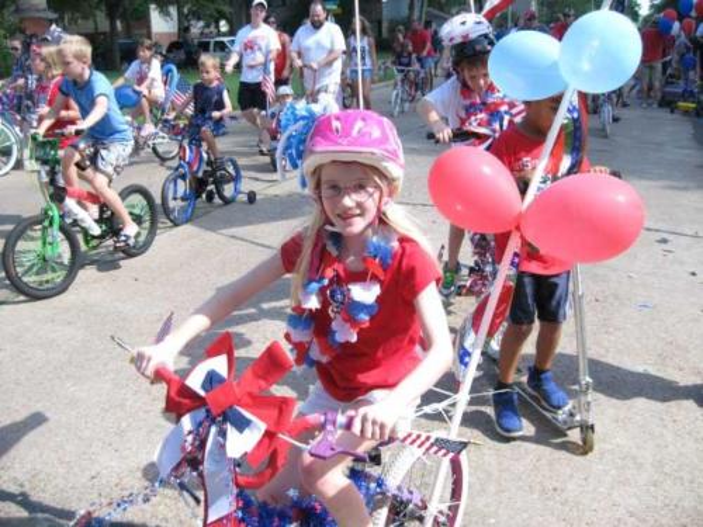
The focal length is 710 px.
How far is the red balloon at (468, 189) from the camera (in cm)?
229.5
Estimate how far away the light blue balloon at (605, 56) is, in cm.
230.1
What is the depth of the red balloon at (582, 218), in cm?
210.0
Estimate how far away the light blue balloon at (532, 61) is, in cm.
264.5
